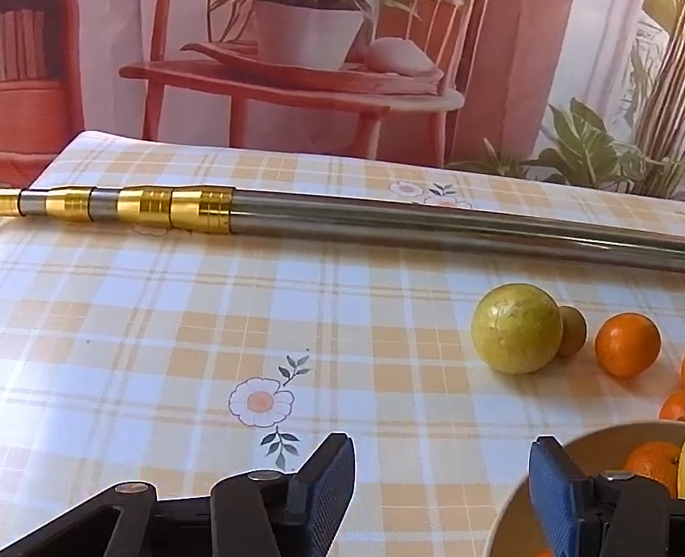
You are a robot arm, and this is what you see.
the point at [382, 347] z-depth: 31.9 cm.
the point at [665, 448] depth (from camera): 23.4 cm.
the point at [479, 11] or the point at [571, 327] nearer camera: The point at [571, 327].
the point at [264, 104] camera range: 79.5 cm.
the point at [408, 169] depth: 50.1 cm.
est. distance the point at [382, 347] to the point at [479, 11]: 55.1 cm.
